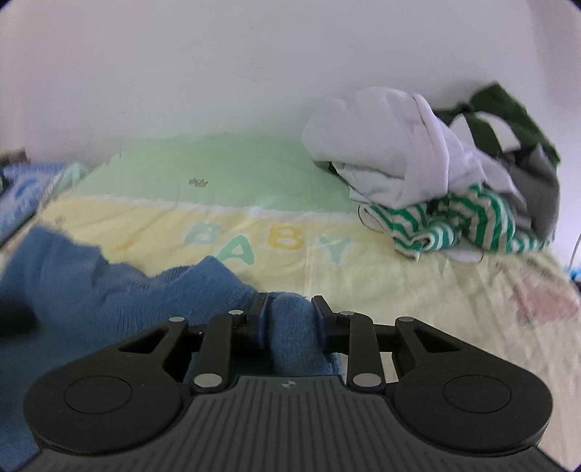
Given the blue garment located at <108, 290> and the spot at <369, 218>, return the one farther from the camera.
the spot at <369, 218>
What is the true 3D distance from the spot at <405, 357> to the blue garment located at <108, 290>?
140mm
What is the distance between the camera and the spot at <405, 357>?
68mm
